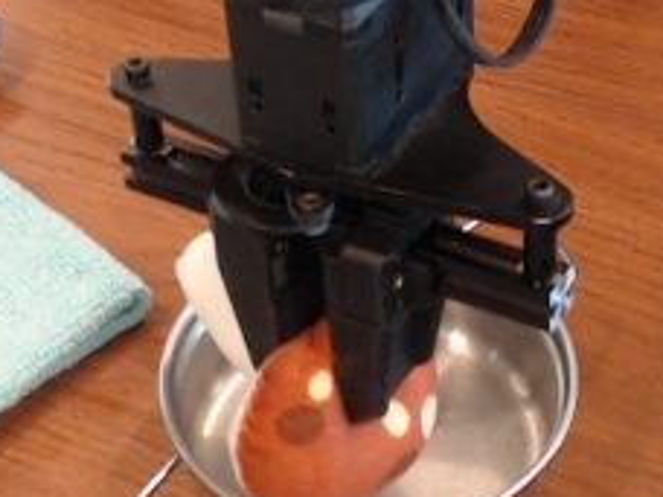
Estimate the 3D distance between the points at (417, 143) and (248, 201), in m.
0.037
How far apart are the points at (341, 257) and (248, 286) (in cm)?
2.8
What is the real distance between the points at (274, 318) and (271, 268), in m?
0.013
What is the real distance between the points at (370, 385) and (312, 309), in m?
0.026
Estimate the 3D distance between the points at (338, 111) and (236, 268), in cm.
5.2
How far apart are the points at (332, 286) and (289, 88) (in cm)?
4.3
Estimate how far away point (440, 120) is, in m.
0.344
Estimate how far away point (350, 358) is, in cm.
35.9
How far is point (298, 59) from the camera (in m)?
0.319
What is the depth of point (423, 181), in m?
0.329
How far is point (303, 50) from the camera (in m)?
0.316
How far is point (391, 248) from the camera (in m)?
0.338
